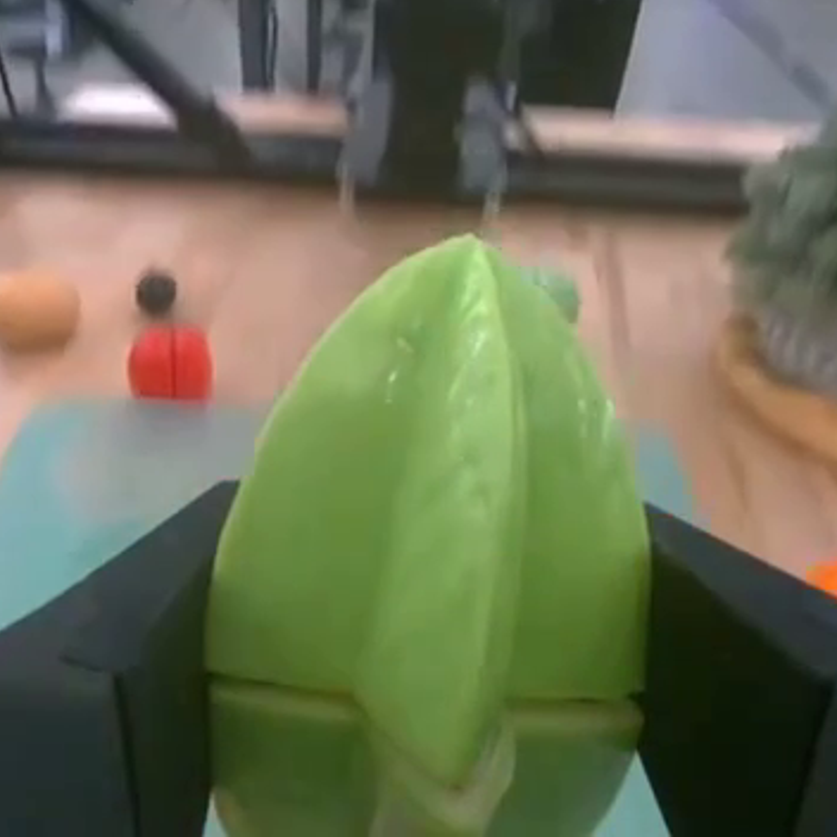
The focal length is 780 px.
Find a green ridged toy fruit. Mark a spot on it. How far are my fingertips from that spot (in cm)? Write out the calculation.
Where the fingertips would meet: at (403, 535), depth ~ 10.9 cm
Green ridged toy fruit: at (431, 552), depth ~ 8.0 cm
Forward = object depth - fingertip depth = 8.0 - 10.9 = -2.9 cm
Right of the fingertips ~ 0.0 cm
Down from the fingertips ~ -0.3 cm
Straight-line distance = sqrt(forward**2 + right**2 + down**2) = sqrt((-2.9)**2 + 0.0**2 + (-0.3)**2) = 2.9 cm
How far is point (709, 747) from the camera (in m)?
0.072
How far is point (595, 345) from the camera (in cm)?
45.2
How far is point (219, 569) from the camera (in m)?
0.086
